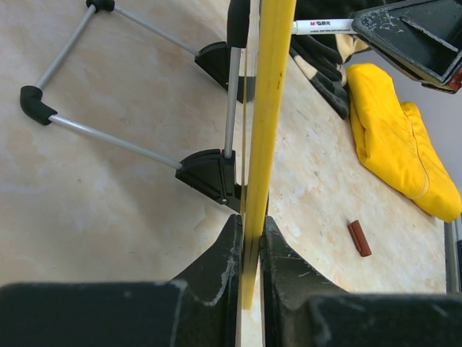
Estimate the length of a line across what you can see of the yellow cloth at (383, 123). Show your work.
Actual size: about 30.2 cm
Opposite edges: (354, 63), (427, 213)
Size in pixels = sqrt((427 - 354)^2 + (213 - 63)^2) = 167 px
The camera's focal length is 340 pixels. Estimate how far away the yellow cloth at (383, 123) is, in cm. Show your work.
Distance from the camera = focal length * actual size / size in pixels = 340 * 30.2 / 167 = 61.5 cm
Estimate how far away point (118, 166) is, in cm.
21.9
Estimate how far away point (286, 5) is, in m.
0.064
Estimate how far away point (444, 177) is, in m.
0.637
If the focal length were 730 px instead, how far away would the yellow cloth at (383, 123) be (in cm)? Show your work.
Distance from the camera = focal length * actual size / size in pixels = 730 * 30.2 / 167 = 132.0 cm
